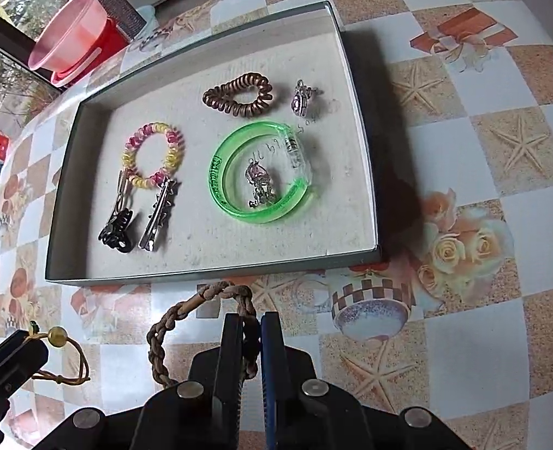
[request] Report the depth value at the floral checked cloth at column 530, row 205.
[reply] Close to 17.2 centimetres.
[request] Check whether the camera can see a grey tray. Reply YES or NO.
[reply] YES
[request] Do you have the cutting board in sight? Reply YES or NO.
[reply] NO
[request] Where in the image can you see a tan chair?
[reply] I don't see any tan chair in this image.
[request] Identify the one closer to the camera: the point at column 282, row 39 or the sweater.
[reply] This photo doesn't show any sweater.
[request] Which one's nearer, the red bucket or the point at column 125, row 351?
[reply] Going with the point at column 125, row 351.
